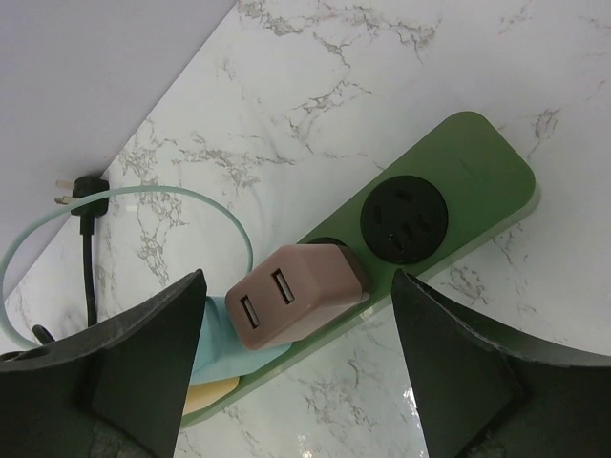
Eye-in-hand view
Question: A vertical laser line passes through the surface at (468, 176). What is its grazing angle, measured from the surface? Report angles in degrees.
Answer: 86

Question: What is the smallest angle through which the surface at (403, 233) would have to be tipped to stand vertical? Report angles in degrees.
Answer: 88

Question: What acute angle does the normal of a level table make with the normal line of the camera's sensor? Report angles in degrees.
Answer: 34

